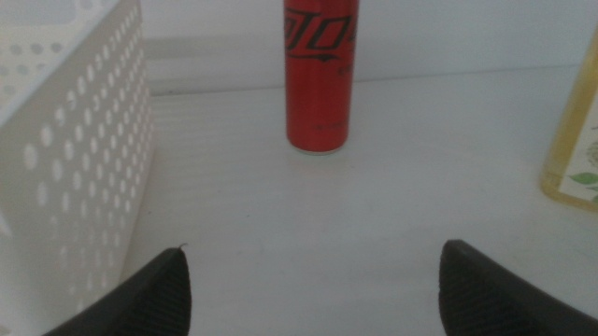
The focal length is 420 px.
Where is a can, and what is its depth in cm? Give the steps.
Position in the image: (320, 76)
Edge pixels: (285, 76), (352, 76)
Size in pixels = 352 − 285 = 67 px
Real size ≈ 5.2 cm
Depth = focal length × real size ÷ size in pixels = 420 × 5.2 ÷ 67 = 32.6 cm
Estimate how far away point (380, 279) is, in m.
0.256
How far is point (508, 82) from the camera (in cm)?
51.0
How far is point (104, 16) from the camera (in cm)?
22.7
